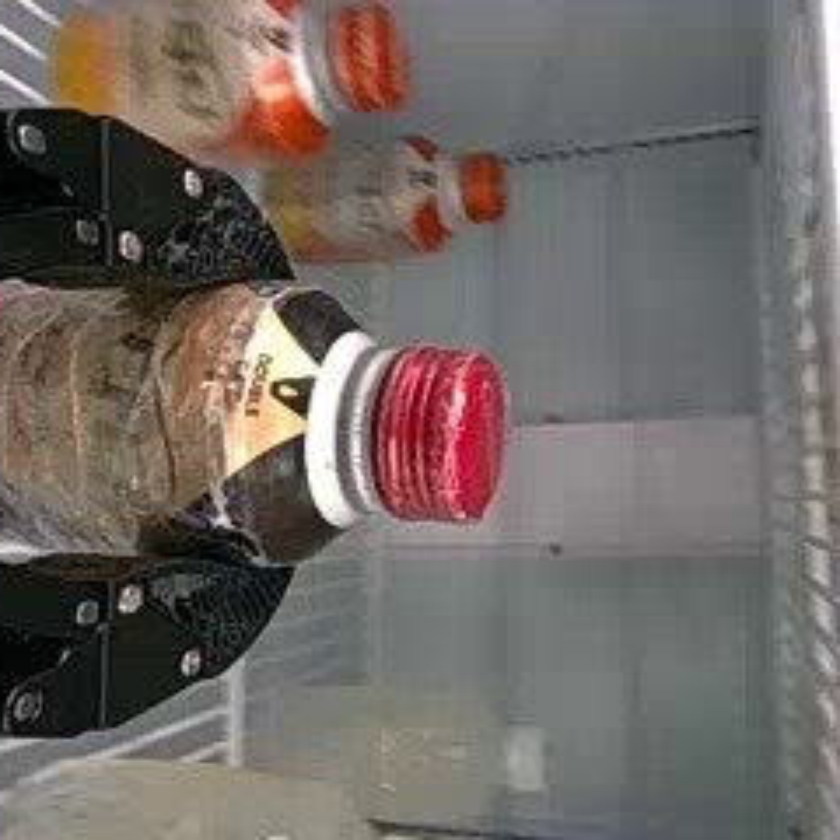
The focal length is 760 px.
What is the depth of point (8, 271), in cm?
11.0
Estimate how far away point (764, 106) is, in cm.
46.9
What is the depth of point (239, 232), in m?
0.17
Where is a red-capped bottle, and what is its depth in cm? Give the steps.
Pixel: (131, 425)
Opposite edges: (203, 292), (203, 540)
Apparent span = 540 - 292 = 248 px
True span: about 5.1 cm
Distance from the camera = focal length * true span / apparent span = 760 * 5.1 / 248 = 15.6 cm
